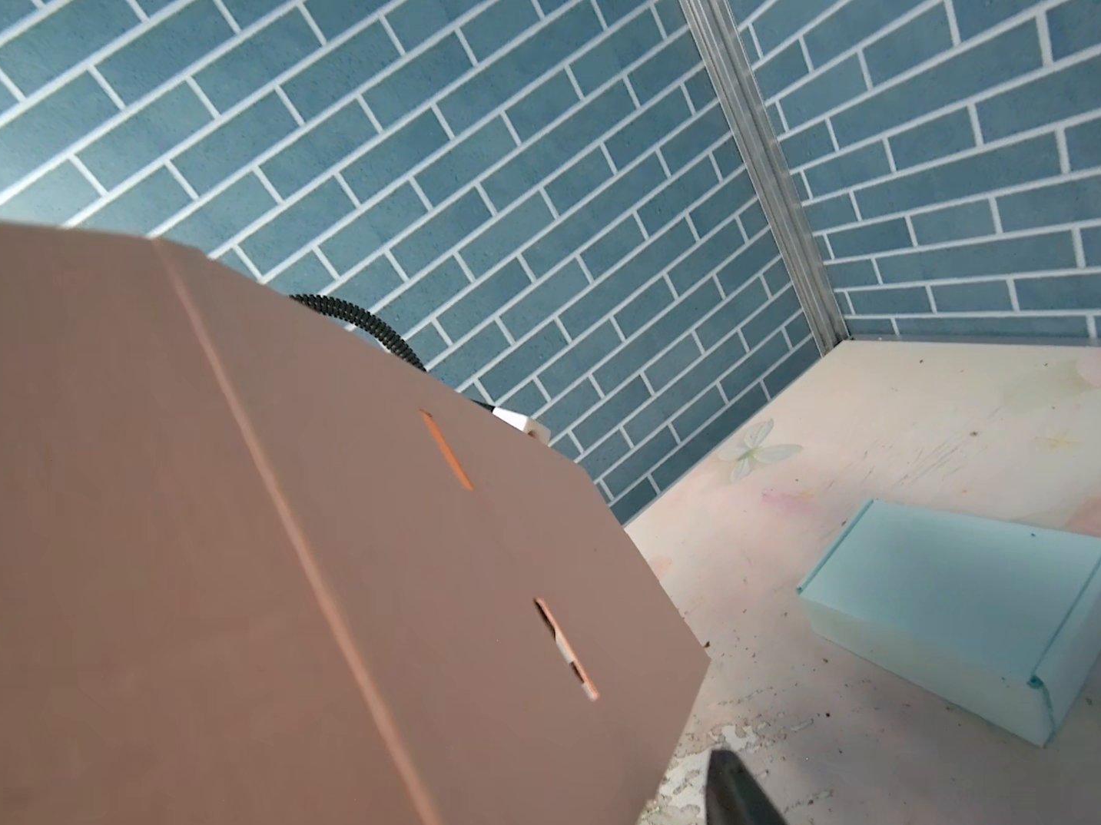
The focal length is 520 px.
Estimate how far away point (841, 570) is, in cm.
38.7
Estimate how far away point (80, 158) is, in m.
0.487
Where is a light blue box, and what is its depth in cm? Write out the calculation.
Location: (980, 606)
Opposite edges: (918, 684), (1000, 521)
Apparent size = √((1000 - 918)² + (684 - 521)²) = 182 px
Physical size ≈ 11.4 cm
Depth = focal length · physical size / apparent size = 520 · 11.4 / 182 = 32.6 cm
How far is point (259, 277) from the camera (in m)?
0.554
